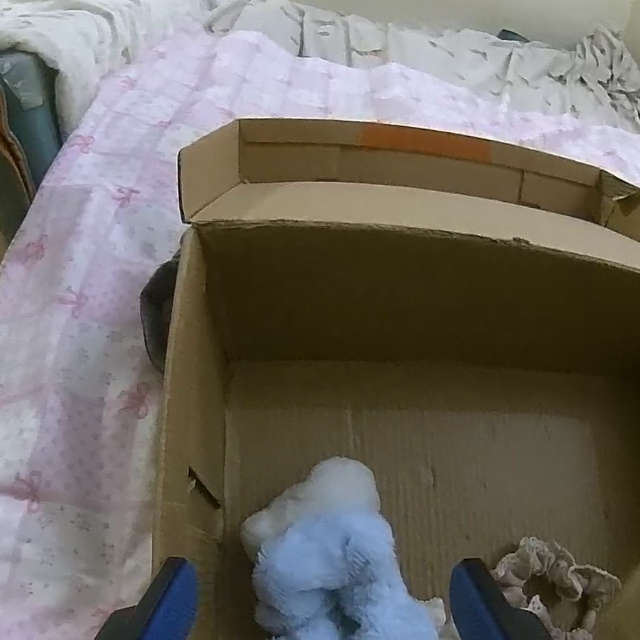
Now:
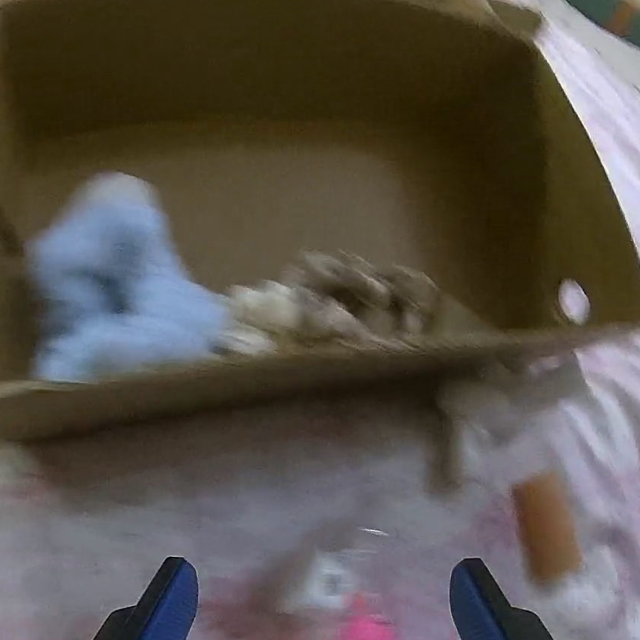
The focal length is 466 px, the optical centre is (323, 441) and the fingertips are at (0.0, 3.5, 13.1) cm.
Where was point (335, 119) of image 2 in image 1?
[535, 364]
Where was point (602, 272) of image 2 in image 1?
out of view
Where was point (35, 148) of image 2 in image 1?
[229, 367]
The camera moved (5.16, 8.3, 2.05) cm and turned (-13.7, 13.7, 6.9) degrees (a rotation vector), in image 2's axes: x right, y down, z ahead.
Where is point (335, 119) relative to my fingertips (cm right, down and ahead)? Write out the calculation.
Match in image 1: (535, 364)
Lens distortion: too large to triangulate
Estimated depth ≈ 24.3 cm
Right of the camera ≈ 0.8 cm
Down from the camera ≈ -20.3 cm
Offset = (right, down, depth) − fingertips = (0.8, -20.3, 24.3) − (0.0, 3.5, 13.1) = (0.8, -23.8, 11.2) cm
Between the fingers? no
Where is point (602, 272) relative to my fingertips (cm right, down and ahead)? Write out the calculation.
Match in image 1: out of view, so can't triangulate
Estimated depth ≈ 19.2 cm
Right of the camera ≈ 14.0 cm
Down from the camera ≈ -8.5 cm
Offset = (right, down, depth) − fingertips = (14.0, -8.5, 19.2) − (0.0, 3.5, 13.1) = (14.0, -12.0, 6.1) cm
Between the fingers? no
